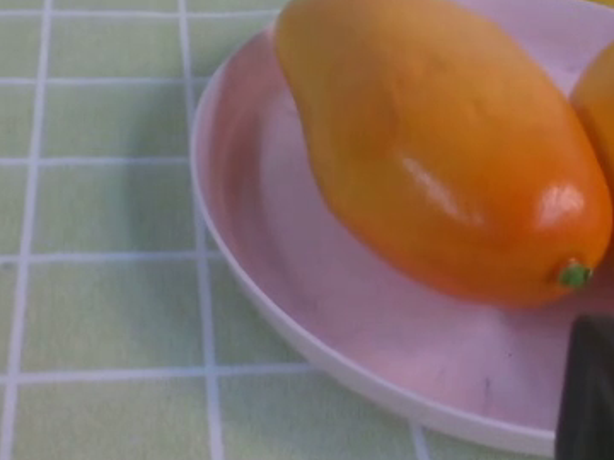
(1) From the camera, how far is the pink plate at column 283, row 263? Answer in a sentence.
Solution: The estimated depth of the pink plate at column 283, row 263 from the camera is 28.7 cm.
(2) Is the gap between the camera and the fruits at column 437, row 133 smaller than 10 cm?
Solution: No.
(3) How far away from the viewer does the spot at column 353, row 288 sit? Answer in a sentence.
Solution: Relative to the camera, the spot at column 353, row 288 sits at a depth of 28.3 cm.
